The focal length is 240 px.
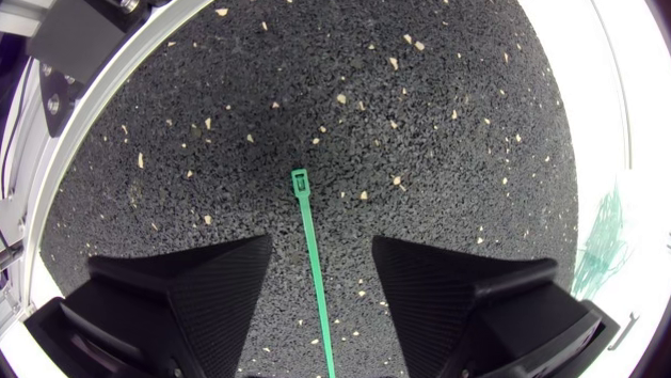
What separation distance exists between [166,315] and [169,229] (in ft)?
0.37

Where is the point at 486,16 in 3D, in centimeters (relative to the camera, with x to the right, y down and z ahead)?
(11.9, -12.9, 12.3)

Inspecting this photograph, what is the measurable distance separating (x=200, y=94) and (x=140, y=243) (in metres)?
0.12

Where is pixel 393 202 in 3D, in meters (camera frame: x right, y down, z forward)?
(0.035, 0.008, 0.144)

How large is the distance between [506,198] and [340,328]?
0.16m

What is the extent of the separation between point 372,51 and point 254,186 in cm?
10.3

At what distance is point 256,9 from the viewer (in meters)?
0.11

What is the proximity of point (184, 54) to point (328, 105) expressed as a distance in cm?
9.4

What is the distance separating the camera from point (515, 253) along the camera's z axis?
6.87 inches

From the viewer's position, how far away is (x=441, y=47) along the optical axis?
0.12 m

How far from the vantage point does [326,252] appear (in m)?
0.15

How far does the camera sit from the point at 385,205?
0.14 m

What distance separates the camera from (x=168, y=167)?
121 millimetres

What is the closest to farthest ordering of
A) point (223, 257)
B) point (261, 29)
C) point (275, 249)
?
point (223, 257)
point (261, 29)
point (275, 249)

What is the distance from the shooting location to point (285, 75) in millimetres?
119

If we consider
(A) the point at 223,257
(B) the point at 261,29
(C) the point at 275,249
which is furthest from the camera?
(C) the point at 275,249

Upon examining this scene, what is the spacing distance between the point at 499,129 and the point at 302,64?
0.468 feet

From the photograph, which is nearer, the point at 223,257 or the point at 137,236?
the point at 223,257

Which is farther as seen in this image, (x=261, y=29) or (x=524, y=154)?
(x=524, y=154)

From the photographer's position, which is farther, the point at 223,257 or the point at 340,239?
the point at 340,239

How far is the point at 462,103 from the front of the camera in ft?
0.45

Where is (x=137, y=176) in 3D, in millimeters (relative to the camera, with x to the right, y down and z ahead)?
(-129, -6, 119)

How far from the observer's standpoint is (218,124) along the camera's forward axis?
12.0 centimetres
